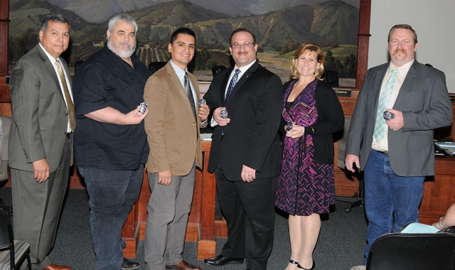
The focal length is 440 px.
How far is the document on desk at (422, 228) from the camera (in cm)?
236.5
